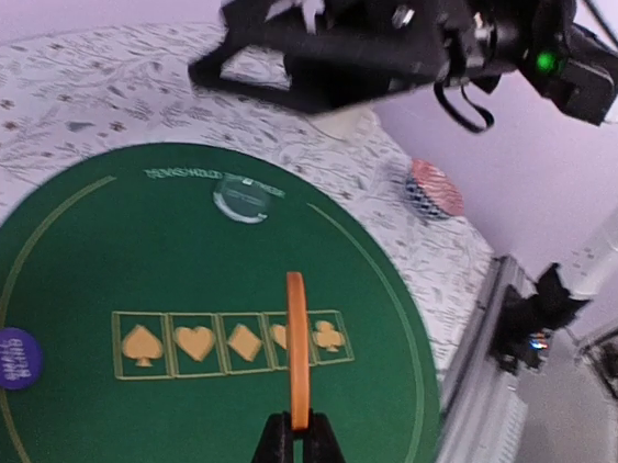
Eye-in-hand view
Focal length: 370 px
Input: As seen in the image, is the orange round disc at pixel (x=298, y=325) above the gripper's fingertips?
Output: yes
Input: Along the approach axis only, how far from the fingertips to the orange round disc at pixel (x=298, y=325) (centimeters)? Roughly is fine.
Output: 1
